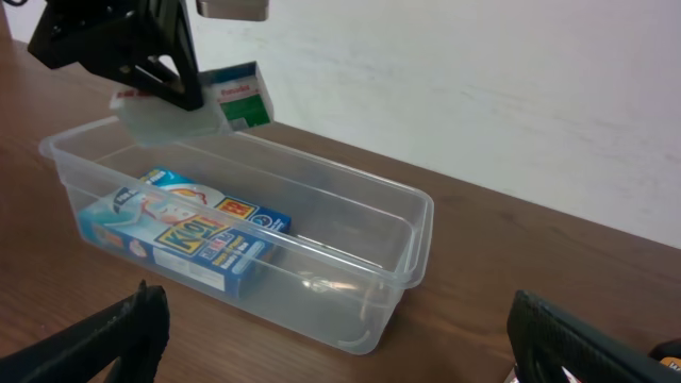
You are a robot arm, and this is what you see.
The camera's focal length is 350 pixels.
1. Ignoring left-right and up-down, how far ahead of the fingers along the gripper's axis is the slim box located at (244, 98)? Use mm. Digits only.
198
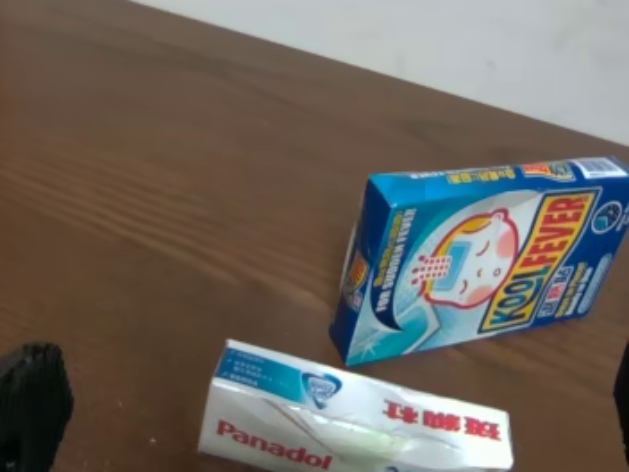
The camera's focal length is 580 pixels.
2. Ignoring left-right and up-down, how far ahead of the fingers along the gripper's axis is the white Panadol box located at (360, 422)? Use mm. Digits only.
84
